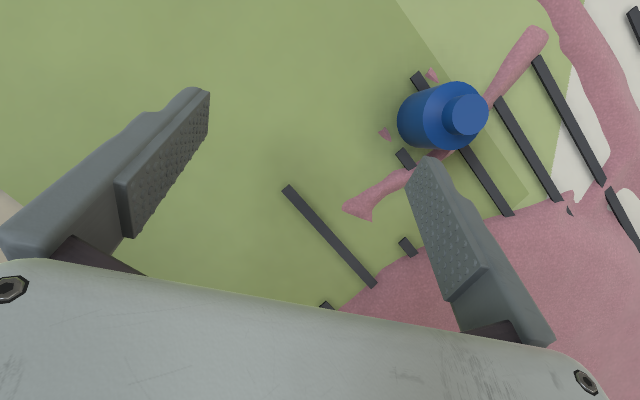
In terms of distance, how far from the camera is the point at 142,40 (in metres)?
0.184

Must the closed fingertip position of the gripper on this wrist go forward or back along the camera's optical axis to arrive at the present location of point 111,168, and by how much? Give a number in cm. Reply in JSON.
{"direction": "back", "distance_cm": 6.9}

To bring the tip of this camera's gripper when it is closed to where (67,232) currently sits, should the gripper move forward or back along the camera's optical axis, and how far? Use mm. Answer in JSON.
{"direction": "back", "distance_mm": 83}

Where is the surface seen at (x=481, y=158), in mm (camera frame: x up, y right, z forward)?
(33, 130, 234)

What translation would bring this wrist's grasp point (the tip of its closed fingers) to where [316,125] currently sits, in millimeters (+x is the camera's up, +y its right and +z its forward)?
(27, -1, 67)

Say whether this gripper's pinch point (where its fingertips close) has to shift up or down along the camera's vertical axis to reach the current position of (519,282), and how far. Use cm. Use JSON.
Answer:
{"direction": "down", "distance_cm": 5.3}

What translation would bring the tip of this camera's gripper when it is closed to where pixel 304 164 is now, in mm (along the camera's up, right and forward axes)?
(-1, -10, 71)

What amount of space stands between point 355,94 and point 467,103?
7.6 cm

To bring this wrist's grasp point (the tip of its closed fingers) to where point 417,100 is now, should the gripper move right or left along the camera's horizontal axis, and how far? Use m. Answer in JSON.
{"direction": "right", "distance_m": 0.066}

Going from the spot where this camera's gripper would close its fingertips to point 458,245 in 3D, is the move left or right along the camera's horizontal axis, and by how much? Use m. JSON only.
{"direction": "right", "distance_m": 0.051}

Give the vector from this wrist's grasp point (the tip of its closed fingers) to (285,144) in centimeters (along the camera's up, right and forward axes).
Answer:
(1.3, -2.4, 6.6)

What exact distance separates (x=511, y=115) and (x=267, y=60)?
7.48 inches

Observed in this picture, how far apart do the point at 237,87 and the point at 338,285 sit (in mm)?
168

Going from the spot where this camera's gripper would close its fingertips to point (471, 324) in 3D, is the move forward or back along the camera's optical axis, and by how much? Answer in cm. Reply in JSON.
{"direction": "back", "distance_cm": 4.9}

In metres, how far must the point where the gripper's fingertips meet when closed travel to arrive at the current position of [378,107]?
0.093

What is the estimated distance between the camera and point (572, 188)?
252 millimetres

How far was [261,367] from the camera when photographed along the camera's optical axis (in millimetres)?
40

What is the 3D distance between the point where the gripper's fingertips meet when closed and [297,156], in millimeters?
71

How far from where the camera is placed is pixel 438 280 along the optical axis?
111mm

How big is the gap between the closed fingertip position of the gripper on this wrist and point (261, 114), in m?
0.079
